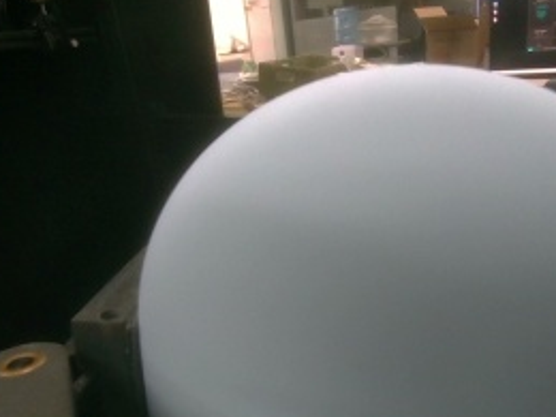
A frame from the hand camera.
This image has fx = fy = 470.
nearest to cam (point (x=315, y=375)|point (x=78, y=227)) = point (x=315, y=375)
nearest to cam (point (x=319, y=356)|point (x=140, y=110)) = point (x=319, y=356)
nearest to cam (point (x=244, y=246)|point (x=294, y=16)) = point (x=244, y=246)
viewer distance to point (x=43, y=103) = 1.20 metres
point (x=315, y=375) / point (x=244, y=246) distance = 0.02 metres
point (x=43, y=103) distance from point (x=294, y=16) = 2.32 metres
